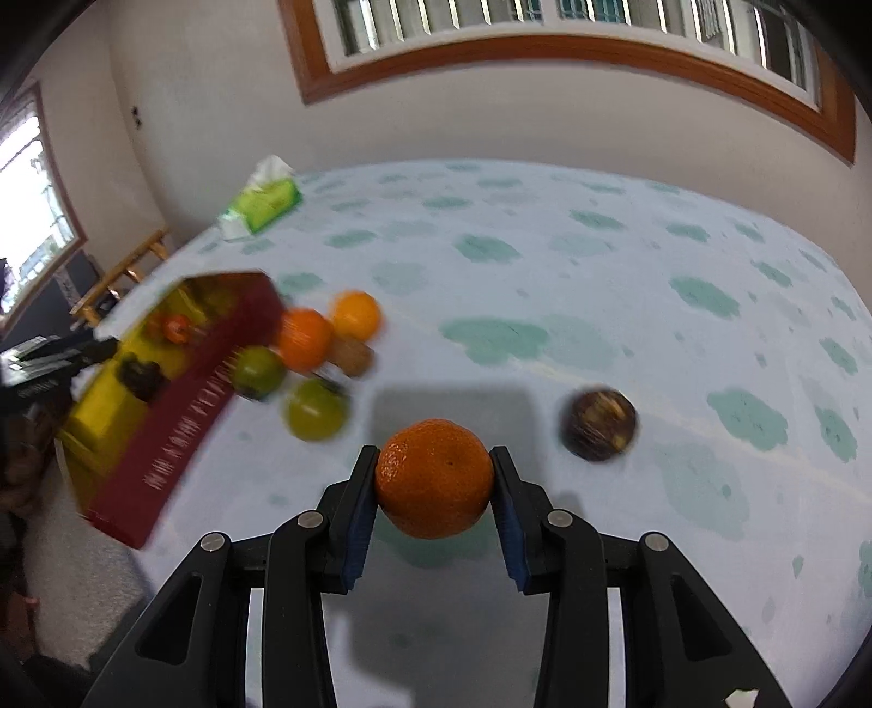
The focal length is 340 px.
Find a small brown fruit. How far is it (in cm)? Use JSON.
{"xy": [355, 354], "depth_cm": 19.6}
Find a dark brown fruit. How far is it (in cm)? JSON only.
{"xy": [598, 425], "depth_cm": 13.6}
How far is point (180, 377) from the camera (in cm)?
16.8
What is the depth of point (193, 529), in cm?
14.6
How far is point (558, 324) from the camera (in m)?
0.211
